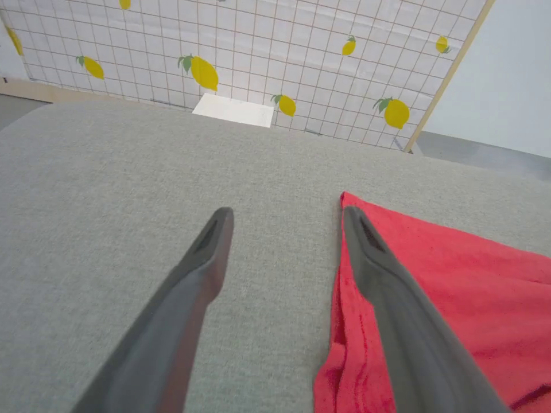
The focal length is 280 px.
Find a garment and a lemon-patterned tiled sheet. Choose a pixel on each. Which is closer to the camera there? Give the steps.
Garment: at (521, 319), depth: about 20.8 cm
Lemon-patterned tiled sheet: at (340, 61), depth: about 76.1 cm
Comparison: 20.8 < 76.1
Answer: garment
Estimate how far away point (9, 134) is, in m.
0.302
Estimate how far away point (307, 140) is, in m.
0.378
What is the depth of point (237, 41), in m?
0.743
